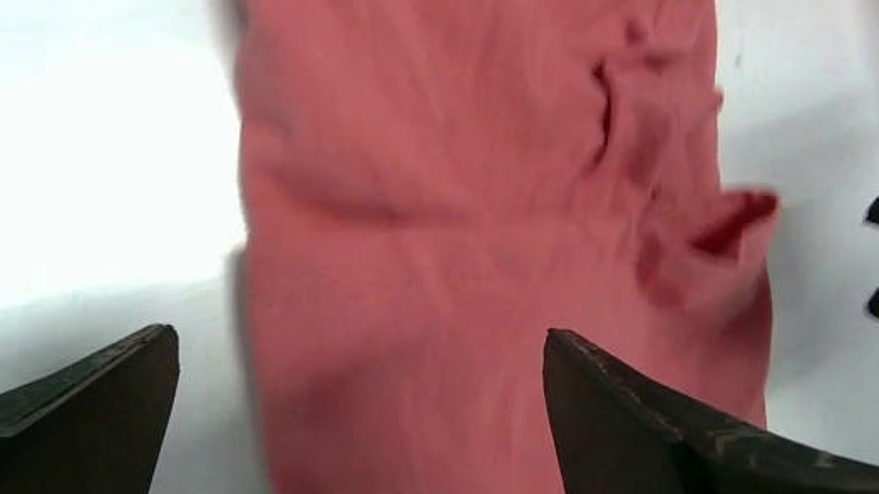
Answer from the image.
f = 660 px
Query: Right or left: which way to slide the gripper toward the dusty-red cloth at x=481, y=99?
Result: right
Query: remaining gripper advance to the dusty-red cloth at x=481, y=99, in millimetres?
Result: 143
